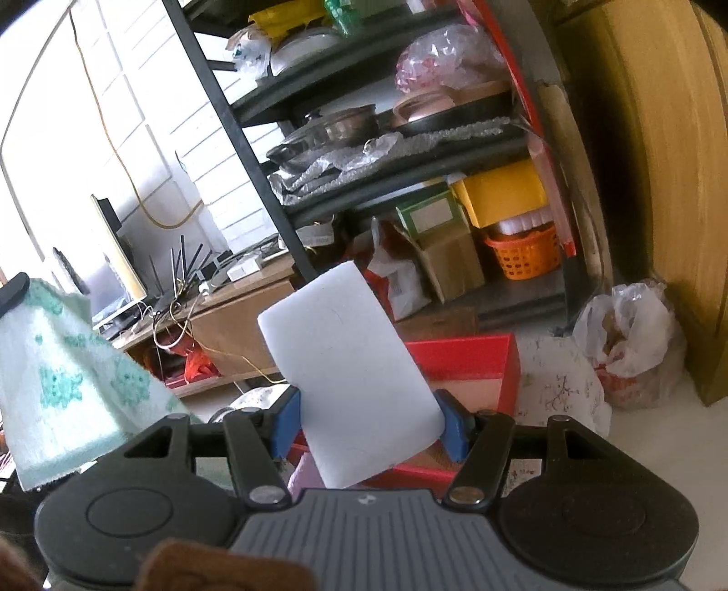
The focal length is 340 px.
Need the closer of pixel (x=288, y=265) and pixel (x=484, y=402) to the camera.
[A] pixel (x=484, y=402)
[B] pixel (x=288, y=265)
[A] pixel (x=484, y=402)
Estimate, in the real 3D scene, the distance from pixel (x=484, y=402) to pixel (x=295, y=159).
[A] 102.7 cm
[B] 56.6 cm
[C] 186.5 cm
[B] 56.6 cm
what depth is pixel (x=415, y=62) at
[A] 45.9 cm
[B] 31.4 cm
[A] 45.9 cm
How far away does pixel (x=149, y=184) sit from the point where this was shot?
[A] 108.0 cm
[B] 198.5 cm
[A] 108.0 cm
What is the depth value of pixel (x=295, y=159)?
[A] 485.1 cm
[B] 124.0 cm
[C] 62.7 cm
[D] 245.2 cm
[C] 62.7 cm
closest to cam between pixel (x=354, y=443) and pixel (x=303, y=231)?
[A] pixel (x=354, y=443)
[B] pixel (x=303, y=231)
[A] pixel (x=354, y=443)
